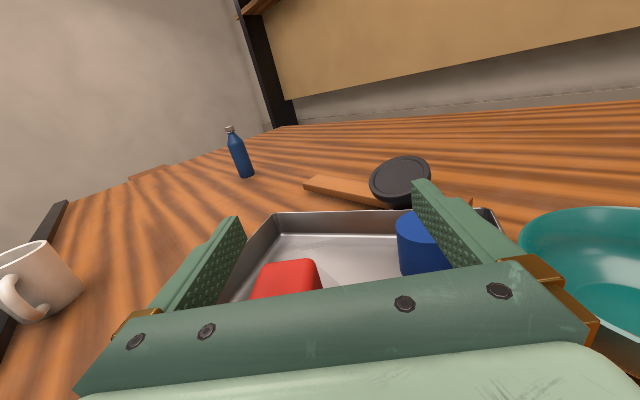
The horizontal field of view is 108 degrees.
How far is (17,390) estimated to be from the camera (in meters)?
0.203

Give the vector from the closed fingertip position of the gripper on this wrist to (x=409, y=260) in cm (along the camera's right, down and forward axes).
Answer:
(7.1, 4.2, 3.9)

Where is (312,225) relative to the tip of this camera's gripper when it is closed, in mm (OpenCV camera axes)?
(-12, 24, 143)

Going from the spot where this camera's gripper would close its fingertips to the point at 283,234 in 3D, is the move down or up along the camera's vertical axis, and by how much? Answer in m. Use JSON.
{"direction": "down", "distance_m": 0.039}

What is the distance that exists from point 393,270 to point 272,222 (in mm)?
159

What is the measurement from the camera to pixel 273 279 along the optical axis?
0.176 m

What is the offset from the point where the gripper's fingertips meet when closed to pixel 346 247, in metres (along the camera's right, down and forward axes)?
(0.028, 0.046, 0.113)

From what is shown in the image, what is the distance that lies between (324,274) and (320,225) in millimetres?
70

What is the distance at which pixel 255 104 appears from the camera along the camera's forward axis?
2680 millimetres

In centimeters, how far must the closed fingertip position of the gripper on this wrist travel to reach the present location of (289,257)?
13.9

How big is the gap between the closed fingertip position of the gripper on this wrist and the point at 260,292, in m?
0.075

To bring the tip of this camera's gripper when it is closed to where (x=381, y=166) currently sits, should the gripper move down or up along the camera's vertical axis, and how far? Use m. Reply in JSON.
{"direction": "up", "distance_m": 0.047}

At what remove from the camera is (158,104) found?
2.080 meters

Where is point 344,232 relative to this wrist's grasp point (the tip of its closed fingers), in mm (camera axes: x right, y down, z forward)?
(27, 32, 131)

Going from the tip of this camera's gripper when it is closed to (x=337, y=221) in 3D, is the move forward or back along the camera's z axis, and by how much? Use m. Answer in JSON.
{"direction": "forward", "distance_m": 0.127}

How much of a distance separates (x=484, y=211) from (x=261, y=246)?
0.235 m

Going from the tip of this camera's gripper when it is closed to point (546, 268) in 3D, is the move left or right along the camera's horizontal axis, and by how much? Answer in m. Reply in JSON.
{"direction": "right", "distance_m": 0.063}

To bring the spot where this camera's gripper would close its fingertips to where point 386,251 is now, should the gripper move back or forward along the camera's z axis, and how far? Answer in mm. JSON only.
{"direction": "forward", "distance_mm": 92}

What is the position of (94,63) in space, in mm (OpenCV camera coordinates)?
(-1701, -1029, 1773)

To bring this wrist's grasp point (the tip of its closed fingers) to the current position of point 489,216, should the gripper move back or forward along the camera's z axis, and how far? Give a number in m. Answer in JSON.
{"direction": "forward", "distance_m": 0.061}
